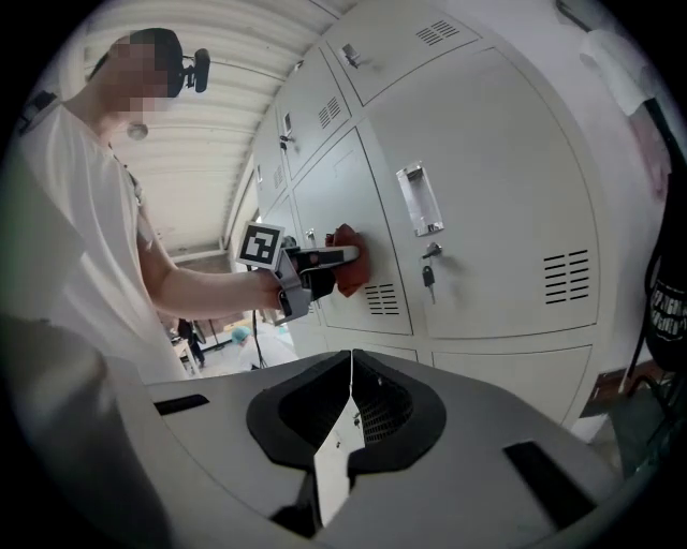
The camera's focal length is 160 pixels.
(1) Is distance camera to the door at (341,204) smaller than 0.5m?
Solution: Yes
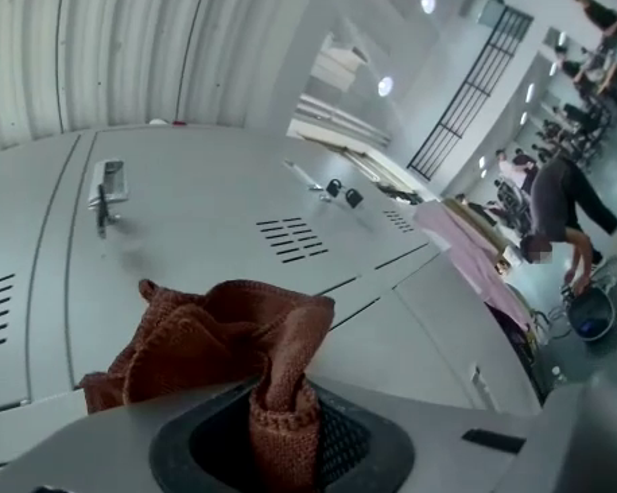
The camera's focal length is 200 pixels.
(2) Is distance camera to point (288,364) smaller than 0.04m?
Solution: No
